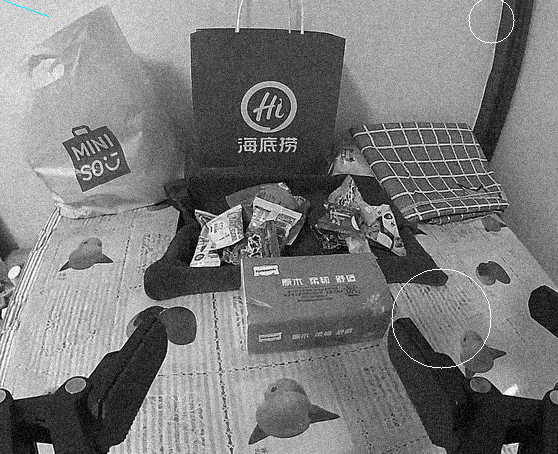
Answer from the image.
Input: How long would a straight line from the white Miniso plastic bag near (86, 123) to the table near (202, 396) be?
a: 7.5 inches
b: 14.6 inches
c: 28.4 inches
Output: b
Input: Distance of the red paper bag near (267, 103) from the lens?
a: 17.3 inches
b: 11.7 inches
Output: a
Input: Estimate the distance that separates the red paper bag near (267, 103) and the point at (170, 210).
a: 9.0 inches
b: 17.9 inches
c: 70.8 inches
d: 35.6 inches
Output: a
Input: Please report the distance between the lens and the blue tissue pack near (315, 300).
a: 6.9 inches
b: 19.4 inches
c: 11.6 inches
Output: c
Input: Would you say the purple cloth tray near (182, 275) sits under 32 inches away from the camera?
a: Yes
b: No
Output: a
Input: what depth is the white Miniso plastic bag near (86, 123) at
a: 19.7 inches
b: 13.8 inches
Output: b
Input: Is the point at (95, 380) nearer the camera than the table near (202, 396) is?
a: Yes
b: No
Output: a
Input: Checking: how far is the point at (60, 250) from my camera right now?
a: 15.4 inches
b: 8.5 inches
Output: a
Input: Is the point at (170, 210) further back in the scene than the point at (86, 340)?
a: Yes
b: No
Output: a
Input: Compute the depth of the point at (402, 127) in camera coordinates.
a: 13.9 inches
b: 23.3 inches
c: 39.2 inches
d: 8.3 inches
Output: b
